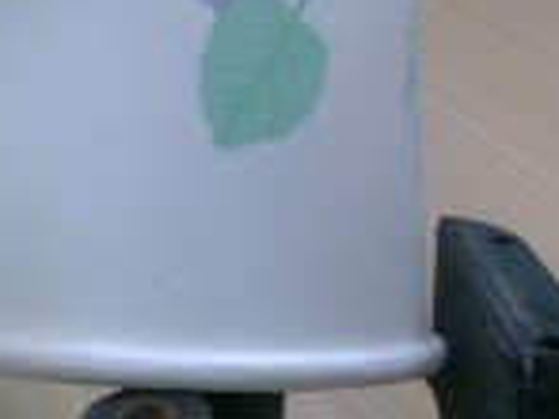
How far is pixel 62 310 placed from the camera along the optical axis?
0.071m

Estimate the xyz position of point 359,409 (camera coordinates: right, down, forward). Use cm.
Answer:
(2.7, 6.6, 27.2)

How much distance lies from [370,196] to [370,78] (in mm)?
12

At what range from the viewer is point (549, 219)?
1.174 feet

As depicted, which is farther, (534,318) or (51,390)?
(51,390)

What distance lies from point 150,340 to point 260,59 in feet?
0.089

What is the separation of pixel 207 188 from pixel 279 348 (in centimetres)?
1.6

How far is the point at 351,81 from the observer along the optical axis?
0.080 meters

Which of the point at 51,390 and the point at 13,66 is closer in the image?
the point at 13,66

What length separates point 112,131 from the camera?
0.235 ft

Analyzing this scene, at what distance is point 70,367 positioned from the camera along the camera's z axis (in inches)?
2.77

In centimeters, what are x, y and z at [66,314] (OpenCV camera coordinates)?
(-1.8, 0.9, 7.1)

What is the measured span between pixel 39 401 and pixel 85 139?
227 millimetres

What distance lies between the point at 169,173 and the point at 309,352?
0.021 metres

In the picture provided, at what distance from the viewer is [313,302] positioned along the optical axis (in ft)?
0.252

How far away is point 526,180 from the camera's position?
0.382 meters

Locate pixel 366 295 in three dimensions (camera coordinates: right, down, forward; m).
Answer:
(0.009, 0.008, 0.081)

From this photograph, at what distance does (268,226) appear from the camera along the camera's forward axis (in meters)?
0.075

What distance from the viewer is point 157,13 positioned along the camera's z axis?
7.3 centimetres

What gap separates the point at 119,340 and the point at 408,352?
0.098 feet

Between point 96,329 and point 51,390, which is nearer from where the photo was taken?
point 96,329
